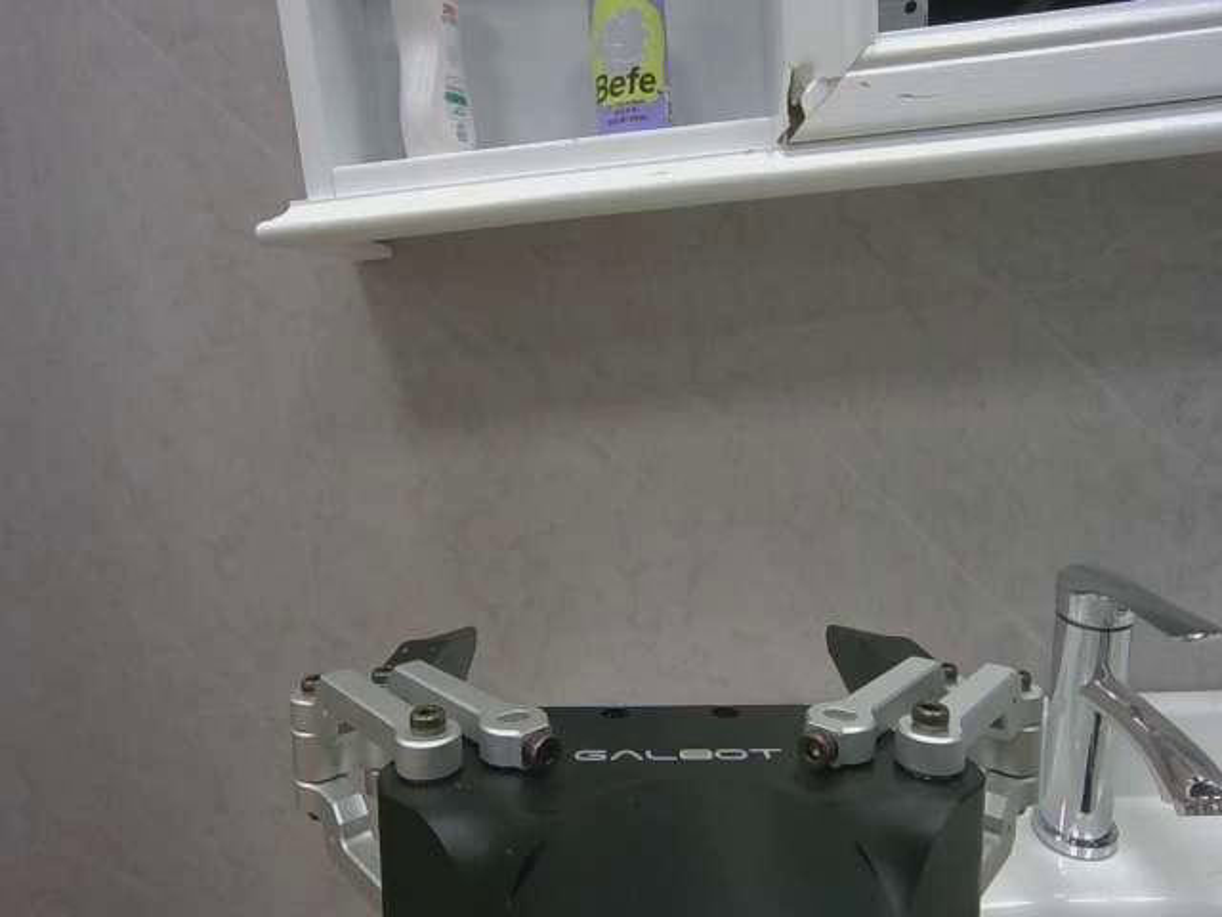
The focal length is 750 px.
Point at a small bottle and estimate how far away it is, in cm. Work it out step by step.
Position in the image: (625, 27)
Edge pixels: (592, 67), (664, 63)
Size in pixels = sqrt((664 - 592)^2 + (67 - 63)^2) = 72 px
Actual size: about 4.1 cm
Depth = focal length * actual size / size in pixels = 750 * 4.1 / 72 = 42.7 cm
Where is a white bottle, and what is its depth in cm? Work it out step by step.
Position in the image: (434, 104)
Edge pixels: (402, 78), (462, 72)
Size in pixels = sqrt((462 - 402)^2 + (78 - 72)^2) = 60 px
Actual size: about 3.5 cm
Depth = focal length * actual size / size in pixels = 750 * 3.5 / 60 = 43.8 cm
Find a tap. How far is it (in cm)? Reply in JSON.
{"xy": [1093, 702], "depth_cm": 44.5}
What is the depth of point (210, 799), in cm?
62.1
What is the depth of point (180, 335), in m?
0.544
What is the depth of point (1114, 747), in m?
0.466
